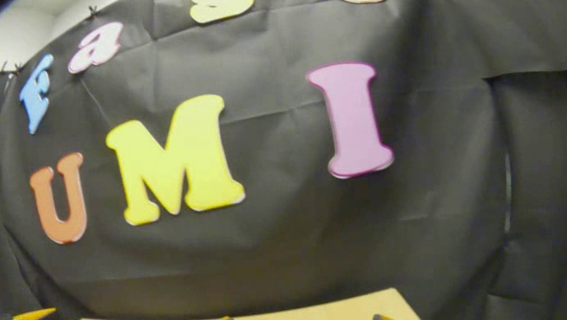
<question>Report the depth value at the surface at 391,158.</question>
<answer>Roughly 622 mm</answer>
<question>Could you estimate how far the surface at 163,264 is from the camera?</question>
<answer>Roughly 613 mm</answer>
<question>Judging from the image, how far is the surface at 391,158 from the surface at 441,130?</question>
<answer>Roughly 184 mm</answer>
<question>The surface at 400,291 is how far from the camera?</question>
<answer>Roughly 600 mm</answer>
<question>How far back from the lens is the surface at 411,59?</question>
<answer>Roughly 636 mm</answer>
